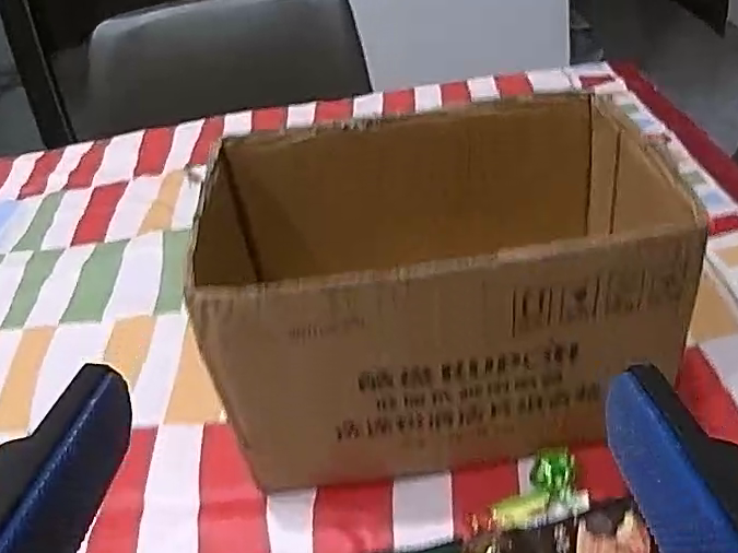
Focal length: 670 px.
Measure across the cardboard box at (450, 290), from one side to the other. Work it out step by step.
Real size ≈ 20.2 cm
Edge pixels: (425, 112), (475, 463)
Size in pixels = √((475 - 425)² + (463 - 112)²) = 355 px
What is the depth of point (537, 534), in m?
0.280
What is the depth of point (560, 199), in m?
0.426
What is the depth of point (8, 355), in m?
0.471
